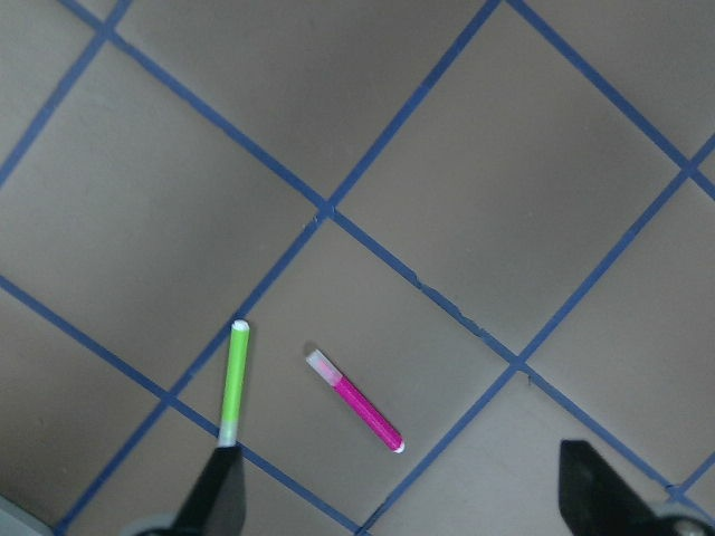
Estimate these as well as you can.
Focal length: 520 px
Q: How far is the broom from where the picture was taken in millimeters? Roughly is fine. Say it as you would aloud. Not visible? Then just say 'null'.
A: null
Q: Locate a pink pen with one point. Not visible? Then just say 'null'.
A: column 354, row 400
